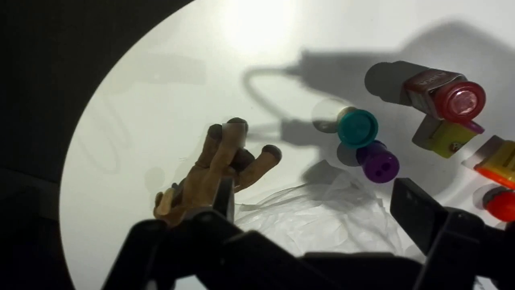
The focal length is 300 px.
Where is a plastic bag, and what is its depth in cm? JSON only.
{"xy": [317, 218], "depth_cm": 48.4}
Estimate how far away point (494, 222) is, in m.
0.463
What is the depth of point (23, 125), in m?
1.411
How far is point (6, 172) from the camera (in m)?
1.511
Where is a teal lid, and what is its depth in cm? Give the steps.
Location: (358, 125)
Opposite edges: (337, 128), (378, 128)
Size in the image = 378 - 337 = 41 px
True size ~ 5.2 cm
Depth = focal length * true size / size in the image = 300 * 5.2 / 41 = 38.0 cm
